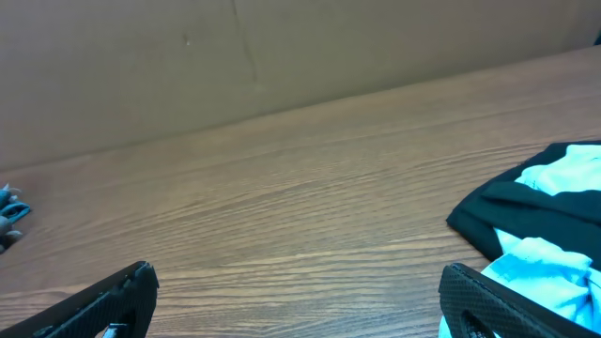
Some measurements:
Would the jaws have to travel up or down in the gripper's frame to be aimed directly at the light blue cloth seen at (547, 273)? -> down
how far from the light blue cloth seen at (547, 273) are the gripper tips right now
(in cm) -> 20.9
